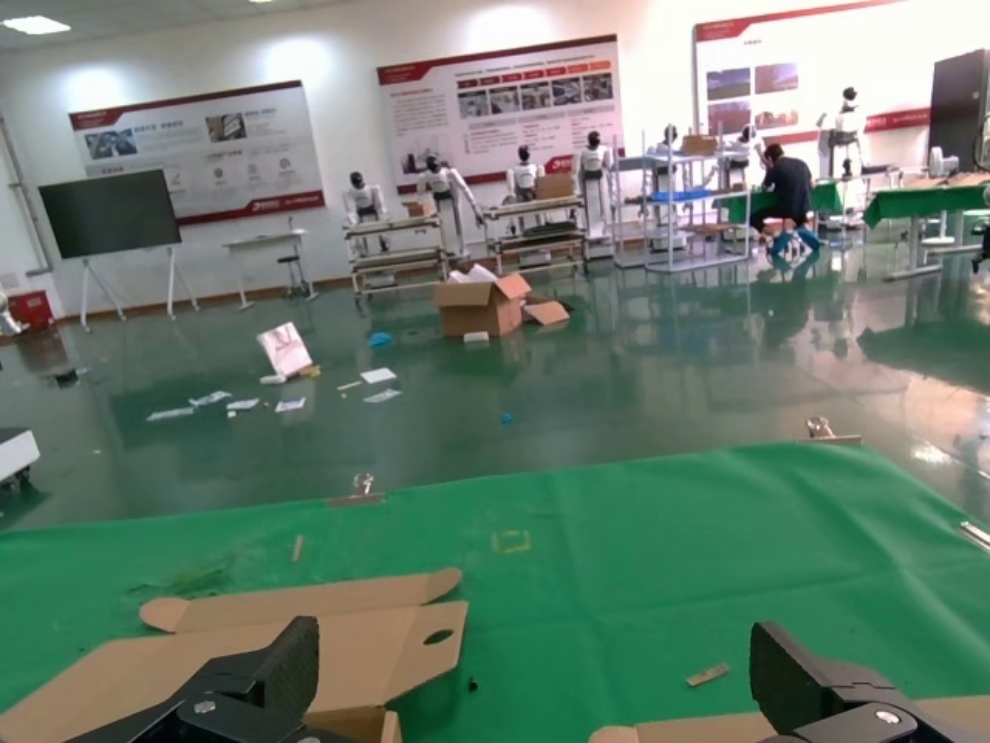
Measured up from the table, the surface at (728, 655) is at 0 inches.
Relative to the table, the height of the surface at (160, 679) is 1 inch.
